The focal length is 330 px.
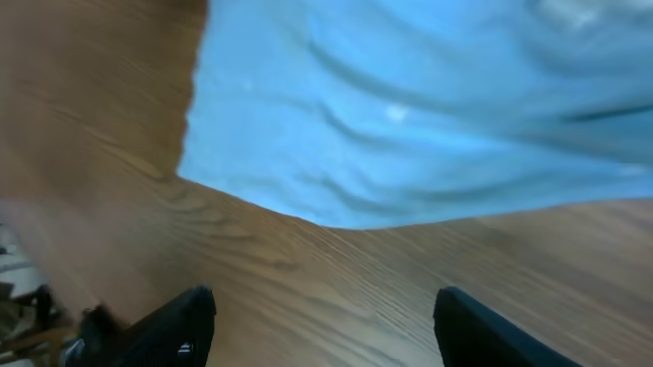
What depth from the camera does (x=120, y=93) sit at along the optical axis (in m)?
0.394

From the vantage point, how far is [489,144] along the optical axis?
0.627ft

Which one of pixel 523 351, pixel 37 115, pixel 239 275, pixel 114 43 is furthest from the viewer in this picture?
pixel 37 115

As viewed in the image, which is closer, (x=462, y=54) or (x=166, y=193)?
(x=462, y=54)

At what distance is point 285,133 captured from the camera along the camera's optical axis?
26.8cm

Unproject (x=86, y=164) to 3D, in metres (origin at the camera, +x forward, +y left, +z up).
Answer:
(0.441, 0.319, 0.024)

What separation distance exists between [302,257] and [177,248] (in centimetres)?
15.8

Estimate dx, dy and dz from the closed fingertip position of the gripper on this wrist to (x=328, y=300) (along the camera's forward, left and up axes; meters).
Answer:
(0.157, -0.004, -0.055)

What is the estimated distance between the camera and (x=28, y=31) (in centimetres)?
53.3

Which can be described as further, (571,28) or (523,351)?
(571,28)

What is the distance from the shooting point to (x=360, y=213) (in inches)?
9.24

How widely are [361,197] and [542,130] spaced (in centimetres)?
11.4

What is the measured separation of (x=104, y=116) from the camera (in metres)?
0.415

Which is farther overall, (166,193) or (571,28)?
(166,193)

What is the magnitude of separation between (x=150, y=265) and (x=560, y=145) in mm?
389

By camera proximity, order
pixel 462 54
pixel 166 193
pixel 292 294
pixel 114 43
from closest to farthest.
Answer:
pixel 462 54 → pixel 292 294 → pixel 166 193 → pixel 114 43

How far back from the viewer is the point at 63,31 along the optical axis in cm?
46.8

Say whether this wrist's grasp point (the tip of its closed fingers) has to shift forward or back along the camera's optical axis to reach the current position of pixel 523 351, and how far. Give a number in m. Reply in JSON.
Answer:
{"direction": "back", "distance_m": 0.037}

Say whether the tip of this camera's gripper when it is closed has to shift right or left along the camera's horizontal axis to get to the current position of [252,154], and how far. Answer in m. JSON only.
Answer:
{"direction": "left", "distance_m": 0.061}

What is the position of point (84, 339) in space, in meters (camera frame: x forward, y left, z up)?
(0.394, 0.288, -0.190)

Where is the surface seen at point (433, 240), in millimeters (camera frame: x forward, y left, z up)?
(212, -70, -37)

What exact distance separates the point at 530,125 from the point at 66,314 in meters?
0.606

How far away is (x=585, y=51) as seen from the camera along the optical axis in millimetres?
170

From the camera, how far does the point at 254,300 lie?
28.9 centimetres

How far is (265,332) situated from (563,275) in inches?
8.76

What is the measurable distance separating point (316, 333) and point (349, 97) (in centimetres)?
18.2

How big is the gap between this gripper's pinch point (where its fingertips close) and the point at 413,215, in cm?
13.5
